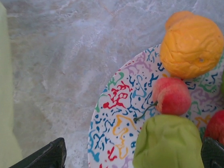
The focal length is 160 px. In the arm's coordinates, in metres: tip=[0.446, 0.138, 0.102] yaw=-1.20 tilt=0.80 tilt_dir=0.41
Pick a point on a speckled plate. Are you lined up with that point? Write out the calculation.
Speckled plate: pixel (121, 112)
Spot straight below the gripper: (136, 145)
Offset right in the image ≈ -0.019 m
Offset up in the image ≈ 0.037 m
Image right, in the arm's axes = (cos(yaw), sin(yaw)) = (cos(-1.20), sin(-1.20)) = (0.362, -0.932)
Image up, in the arm's axes = (-sin(yaw), cos(yaw)) = (0.932, 0.362)
Move = offset right × image right + offset up × image up = -0.019 × (0.362, -0.932) + 0.037 × (0.932, 0.362) = (0.028, 0.031) m
Target = tip + move = (0.446, 0.138) + (0.028, 0.031) = (0.474, 0.169) m
Distance to move = √(0.028² + 0.031²) = 0.042 m
Lined up (within 0.02 m)? 0.042 ≥ 0.02, so no
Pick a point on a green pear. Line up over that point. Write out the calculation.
Green pear: pixel (169, 152)
Spot straight below the gripper: (136, 145)
Offset right in the image ≈ 0.024 m
Offset up in the image ≈ -0.004 m
Image right, in the arm's axes = (cos(yaw), sin(yaw)) = (cos(-1.20), sin(-1.20)) = (0.362, -0.932)
Image up, in the arm's axes = (-sin(yaw), cos(yaw)) = (0.932, 0.362)
Move = offset right × image right + offset up × image up = 0.024 × (0.362, -0.932) + (-0.004) × (0.932, 0.362) = (0.005, -0.024) m
Target = tip + move = (0.446, 0.138) + (0.005, -0.024) = (0.451, 0.114) m
Distance to move = √(0.005² + (-0.024)²) = 0.025 m
Lined up before the move (within 0.02 m)? 0.025 ≥ 0.02, so no
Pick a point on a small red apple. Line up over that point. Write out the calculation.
Small red apple: pixel (173, 96)
Spot straight below the gripper: (136, 145)
Offset right in the image ≈ 0.035 m
Offset up in the image ≈ 0.043 m
Image right, in the arm's axes = (cos(yaw), sin(yaw)) = (cos(-1.20), sin(-1.20)) = (0.362, -0.932)
Image up, in the arm's axes = (-sin(yaw), cos(yaw)) = (0.932, 0.362)
Move = offset right × image right + offset up × image up = 0.035 × (0.362, -0.932) + 0.043 × (0.932, 0.362) = (0.053, -0.017) m
Target = tip + move = (0.446, 0.138) + (0.053, -0.017) = (0.499, 0.121) m
Distance to move = √(0.053² + (-0.017)²) = 0.056 m
Lined up before the move (within 0.02 m)? 0.056 ≥ 0.02, so no
